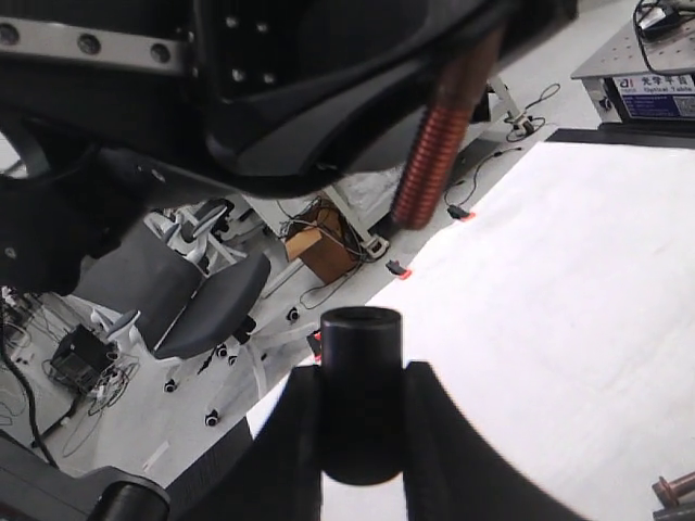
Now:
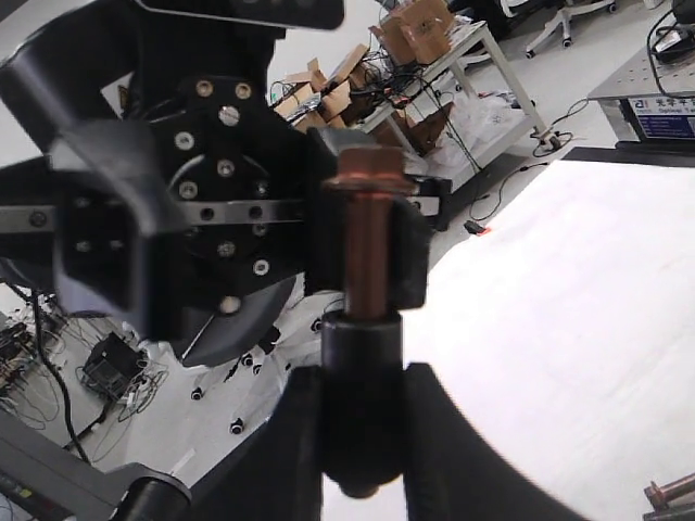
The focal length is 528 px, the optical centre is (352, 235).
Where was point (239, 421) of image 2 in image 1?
[214, 413]
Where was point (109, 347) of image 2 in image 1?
[77, 340]
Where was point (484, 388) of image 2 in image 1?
[476, 379]
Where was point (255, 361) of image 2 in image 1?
[230, 352]
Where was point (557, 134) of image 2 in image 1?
[530, 118]
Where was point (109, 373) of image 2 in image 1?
[78, 366]
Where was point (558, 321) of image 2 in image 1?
[551, 310]
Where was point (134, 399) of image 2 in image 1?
[104, 393]
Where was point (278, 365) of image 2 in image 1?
[254, 355]
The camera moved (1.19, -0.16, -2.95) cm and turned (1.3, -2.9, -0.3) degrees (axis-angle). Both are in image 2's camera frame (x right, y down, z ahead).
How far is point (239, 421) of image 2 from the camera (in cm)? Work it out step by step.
In image 1: (214, 413)
Lens distortion: small
Corrected for the turn = (214, 413) rotated by (-1.3, 2.9, 0.3) degrees = (240, 424)
Disparity in y = 424 - 421 = 3 px, too small to triangulate
Depth by eye ≈ 235.4 cm
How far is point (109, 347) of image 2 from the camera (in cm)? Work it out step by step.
In image 1: (77, 340)
Lens distortion: small
Corrected for the turn = (77, 340) rotated by (-1.3, 2.9, 0.3) degrees = (108, 348)
Disparity in x = 108 - 109 = -1 px, too small to triangulate
Depth by eye ≈ 367.5 cm
